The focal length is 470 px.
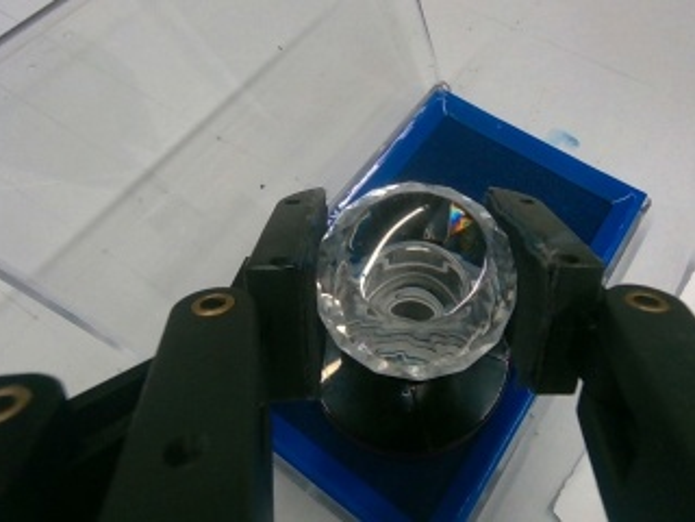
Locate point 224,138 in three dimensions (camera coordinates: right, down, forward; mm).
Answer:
(-48, -49, 191)

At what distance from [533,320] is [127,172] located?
6.45 inches

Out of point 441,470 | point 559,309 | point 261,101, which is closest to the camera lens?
point 559,309

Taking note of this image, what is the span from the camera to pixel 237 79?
8.03 inches

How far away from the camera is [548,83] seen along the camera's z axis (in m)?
0.19

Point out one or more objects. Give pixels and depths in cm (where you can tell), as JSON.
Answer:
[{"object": "stamp", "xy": [415, 283]}, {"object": "blue ink pad box", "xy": [561, 183], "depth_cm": 15.6}]

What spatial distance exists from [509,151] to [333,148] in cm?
6.7

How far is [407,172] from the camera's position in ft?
0.53

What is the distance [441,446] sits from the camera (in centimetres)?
10.6

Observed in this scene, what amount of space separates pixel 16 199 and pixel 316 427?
14.5cm

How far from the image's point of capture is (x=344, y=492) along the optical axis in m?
0.12

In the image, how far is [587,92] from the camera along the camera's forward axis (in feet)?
0.62

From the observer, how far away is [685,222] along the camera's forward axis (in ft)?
0.53

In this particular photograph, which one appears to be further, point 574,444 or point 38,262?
point 38,262

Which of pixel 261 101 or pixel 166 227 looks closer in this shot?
pixel 166 227

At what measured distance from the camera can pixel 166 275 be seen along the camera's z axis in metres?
0.17

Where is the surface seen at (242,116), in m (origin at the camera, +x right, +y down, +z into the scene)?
(-0.042, -0.059, 0.195)
